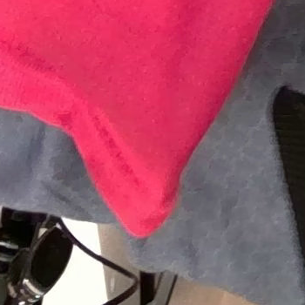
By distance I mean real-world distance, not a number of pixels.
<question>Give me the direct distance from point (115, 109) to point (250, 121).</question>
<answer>About 0.048 meters.</answer>
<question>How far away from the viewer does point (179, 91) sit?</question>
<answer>I'd say 0.117 meters.</answer>
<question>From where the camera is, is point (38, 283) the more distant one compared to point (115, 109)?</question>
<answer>yes</answer>
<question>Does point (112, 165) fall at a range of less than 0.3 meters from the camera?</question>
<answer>yes</answer>
